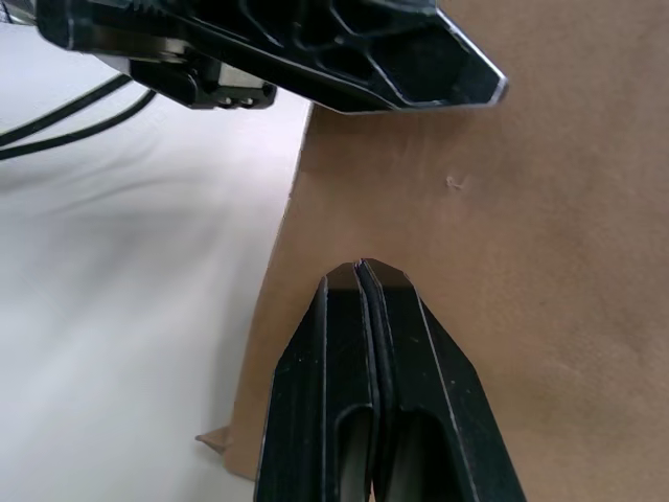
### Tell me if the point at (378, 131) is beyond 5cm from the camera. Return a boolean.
true

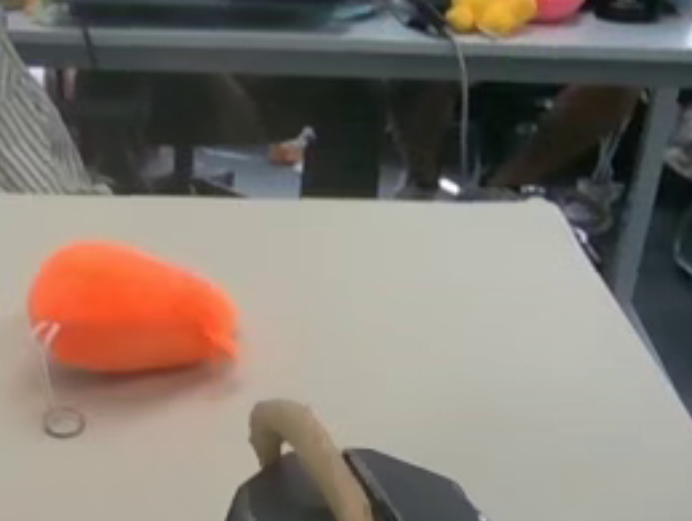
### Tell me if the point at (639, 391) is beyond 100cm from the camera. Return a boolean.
false

